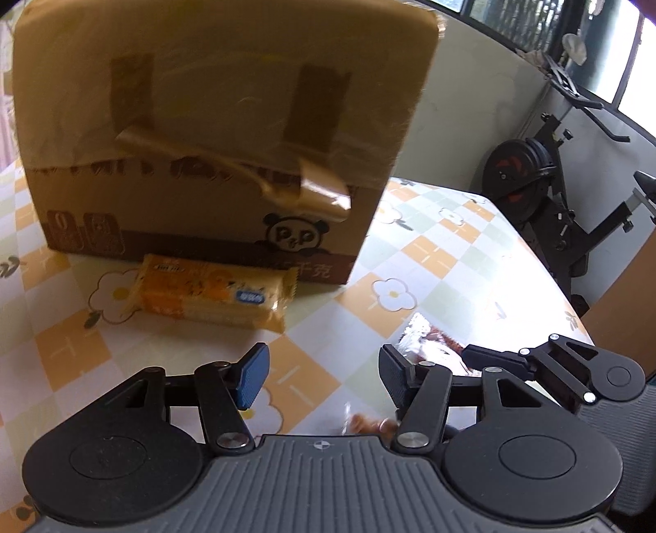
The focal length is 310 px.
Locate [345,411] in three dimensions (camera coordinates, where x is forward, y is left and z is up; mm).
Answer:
(174, -14, -80)

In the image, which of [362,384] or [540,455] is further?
[362,384]

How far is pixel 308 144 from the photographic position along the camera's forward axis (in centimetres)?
14.3

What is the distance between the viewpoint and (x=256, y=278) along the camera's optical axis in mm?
193

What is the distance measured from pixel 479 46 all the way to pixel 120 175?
168.9 cm

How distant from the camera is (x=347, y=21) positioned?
3.88 inches

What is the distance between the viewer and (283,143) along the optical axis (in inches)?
5.56

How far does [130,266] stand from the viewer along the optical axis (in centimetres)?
20.3

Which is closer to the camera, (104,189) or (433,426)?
(433,426)

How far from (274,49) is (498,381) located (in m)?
0.155

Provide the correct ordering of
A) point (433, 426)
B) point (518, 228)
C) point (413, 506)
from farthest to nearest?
point (518, 228), point (433, 426), point (413, 506)

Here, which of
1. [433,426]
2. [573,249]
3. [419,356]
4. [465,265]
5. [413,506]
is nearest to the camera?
[413,506]

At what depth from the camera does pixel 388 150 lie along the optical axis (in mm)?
149

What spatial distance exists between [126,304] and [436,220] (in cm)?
35.2

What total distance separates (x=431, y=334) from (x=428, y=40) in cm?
20.2

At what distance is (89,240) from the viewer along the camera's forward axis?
0.170 meters

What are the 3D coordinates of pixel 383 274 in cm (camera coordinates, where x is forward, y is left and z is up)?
(27.1, -5.5, 0.3)

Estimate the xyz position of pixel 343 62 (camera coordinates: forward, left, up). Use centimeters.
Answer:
(11.4, -1.0, 9.7)

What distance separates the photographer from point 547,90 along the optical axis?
3.779 ft

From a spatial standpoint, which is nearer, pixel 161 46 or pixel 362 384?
pixel 161 46

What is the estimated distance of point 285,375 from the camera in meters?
0.183

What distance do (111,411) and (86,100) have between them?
14.8cm

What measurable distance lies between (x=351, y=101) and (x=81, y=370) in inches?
8.55
